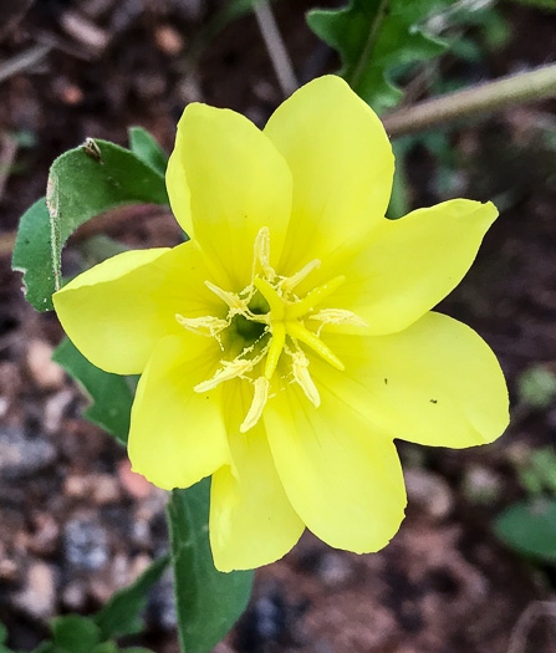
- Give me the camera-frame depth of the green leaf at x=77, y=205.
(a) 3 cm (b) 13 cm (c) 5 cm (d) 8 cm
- (b)
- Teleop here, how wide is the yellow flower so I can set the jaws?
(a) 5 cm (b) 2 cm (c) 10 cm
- (a)
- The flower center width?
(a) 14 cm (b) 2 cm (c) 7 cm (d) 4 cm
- (b)
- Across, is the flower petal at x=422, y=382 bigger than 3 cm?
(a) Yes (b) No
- (b)
